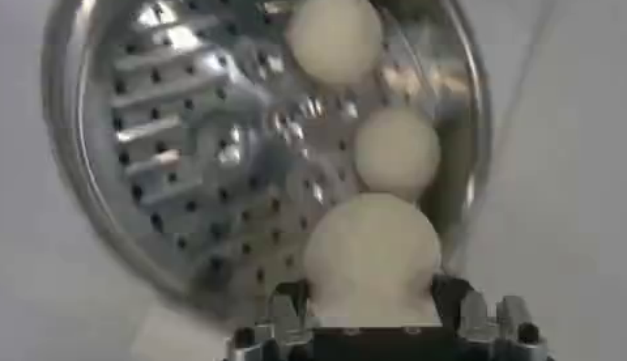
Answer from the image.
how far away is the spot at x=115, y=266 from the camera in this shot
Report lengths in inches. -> 16.9 in from the camera.
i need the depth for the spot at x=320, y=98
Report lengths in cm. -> About 36.4 cm.
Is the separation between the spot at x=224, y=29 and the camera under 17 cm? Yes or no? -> No.
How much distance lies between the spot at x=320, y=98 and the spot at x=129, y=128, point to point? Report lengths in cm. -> Roughly 14.6 cm in a straight line.
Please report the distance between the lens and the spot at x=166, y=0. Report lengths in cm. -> Maybe 32.8 cm.
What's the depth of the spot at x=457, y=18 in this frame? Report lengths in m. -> 0.334 m from the camera.
